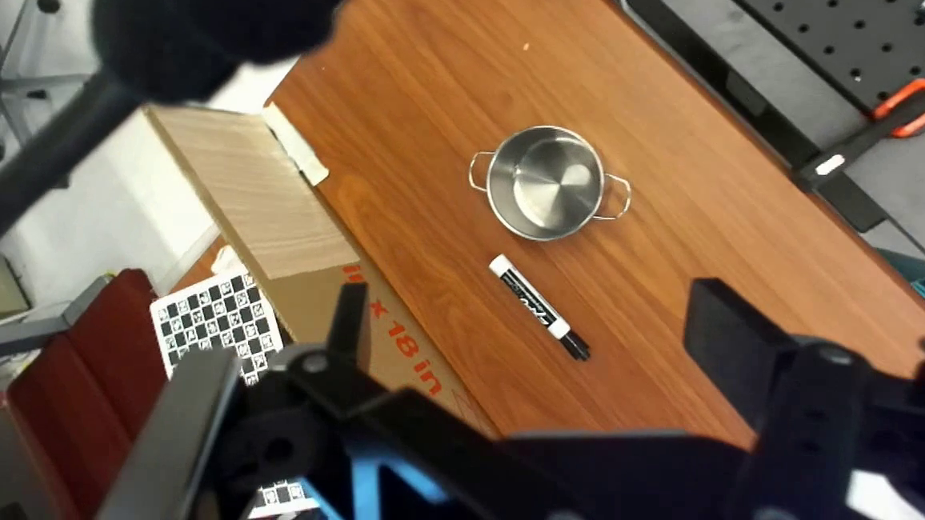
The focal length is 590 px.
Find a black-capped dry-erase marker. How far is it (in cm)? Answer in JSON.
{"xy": [539, 306], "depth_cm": 54.8}
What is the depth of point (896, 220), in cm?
45.6
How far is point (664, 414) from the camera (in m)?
0.52
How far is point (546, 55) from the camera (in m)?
0.55
